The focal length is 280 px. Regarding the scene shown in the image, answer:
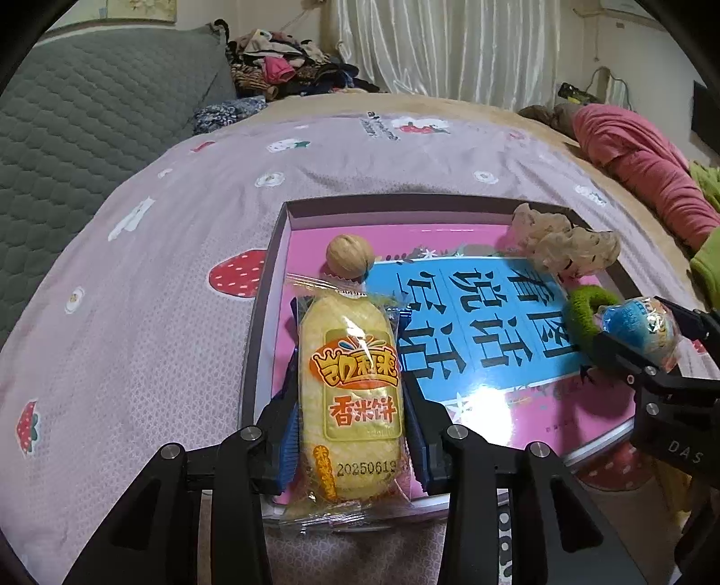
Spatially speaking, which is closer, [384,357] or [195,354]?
[384,357]

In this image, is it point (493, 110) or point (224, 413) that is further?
point (493, 110)

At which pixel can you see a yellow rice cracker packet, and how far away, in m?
(349, 387), 0.093 m

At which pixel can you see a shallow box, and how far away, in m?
(288, 212), 0.223 m

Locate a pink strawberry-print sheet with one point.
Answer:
(135, 270)

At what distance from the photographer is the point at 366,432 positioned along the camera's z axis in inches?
3.37

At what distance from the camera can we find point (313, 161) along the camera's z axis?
0.329 meters

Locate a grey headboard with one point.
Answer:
[90,113]

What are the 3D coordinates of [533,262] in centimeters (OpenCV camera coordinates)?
(14.6, -3.8, 19.2)

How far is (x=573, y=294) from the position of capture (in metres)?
0.163

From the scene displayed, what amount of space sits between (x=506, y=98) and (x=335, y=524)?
300.4 centimetres

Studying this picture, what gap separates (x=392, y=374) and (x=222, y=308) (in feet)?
0.459

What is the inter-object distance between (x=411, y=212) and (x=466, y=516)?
0.232 meters

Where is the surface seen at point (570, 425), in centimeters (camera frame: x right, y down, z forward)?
(12.9, 7.0, 11.8)

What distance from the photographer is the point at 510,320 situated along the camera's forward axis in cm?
17.0

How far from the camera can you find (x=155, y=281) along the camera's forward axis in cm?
20.0

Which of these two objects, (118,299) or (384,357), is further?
(118,299)

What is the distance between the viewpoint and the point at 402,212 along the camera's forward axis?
0.234 m

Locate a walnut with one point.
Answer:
[349, 258]

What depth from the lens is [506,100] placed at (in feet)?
5.805

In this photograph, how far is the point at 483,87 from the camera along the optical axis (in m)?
1.685

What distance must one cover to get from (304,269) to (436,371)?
11.9 centimetres
